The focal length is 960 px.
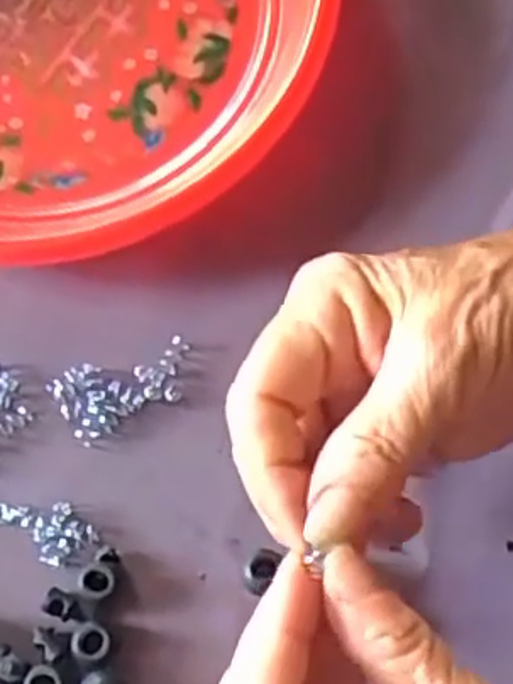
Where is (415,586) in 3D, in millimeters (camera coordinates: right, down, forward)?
(54, 84, 321)

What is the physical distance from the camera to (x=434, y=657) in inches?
9.10

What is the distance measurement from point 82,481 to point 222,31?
0.613 ft

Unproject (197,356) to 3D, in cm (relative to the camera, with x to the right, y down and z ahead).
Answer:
(-2.2, 0.6, 35.1)

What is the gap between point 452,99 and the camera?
0.383 m

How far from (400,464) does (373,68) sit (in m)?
0.197

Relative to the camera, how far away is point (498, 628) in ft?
1.037

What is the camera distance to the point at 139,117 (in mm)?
379

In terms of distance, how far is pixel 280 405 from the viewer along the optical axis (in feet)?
0.840

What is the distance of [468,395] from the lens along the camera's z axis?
0.245 metres

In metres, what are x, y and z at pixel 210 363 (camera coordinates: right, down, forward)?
(-0.017, 0.008, 0.351)

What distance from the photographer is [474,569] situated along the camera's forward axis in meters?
0.324

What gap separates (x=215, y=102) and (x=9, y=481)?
0.164m

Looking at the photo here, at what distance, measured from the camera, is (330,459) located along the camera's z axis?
24.8 centimetres

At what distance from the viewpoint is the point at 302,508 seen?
0.247 meters

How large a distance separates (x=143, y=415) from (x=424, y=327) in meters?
0.130
